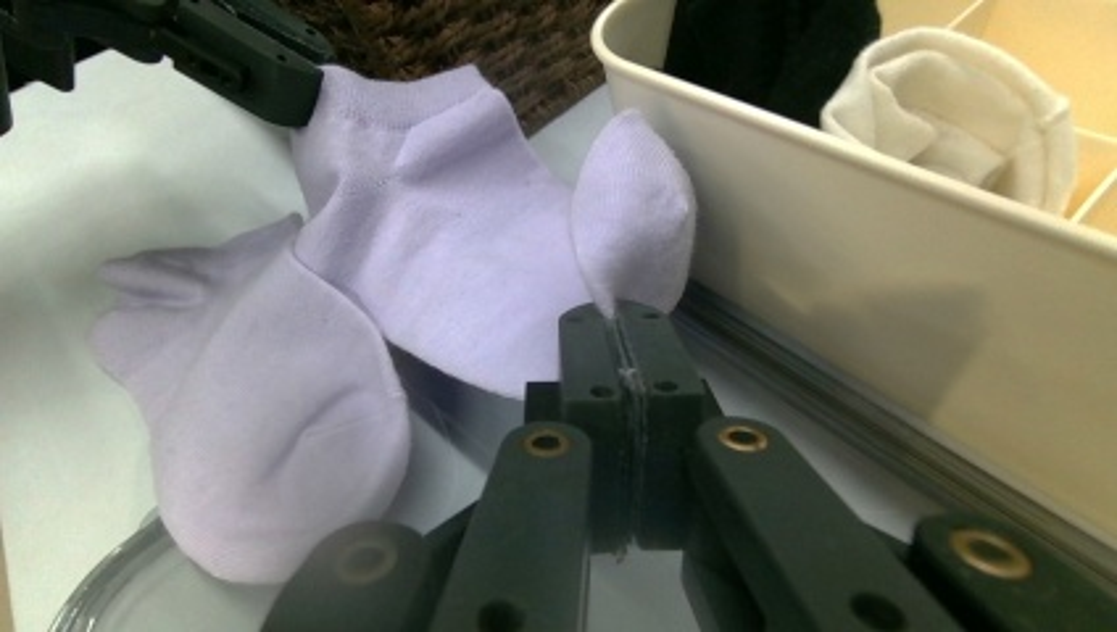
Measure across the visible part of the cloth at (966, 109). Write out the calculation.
Actual size ~ 4.9 cm
Opposite edges: (855, 68), (1073, 149)
Size in pixels = sqrt((1073 - 855)**2 + (149 - 68)**2) = 233 px
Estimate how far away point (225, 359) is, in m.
0.180
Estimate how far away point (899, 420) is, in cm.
14.5
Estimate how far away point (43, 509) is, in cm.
18.4
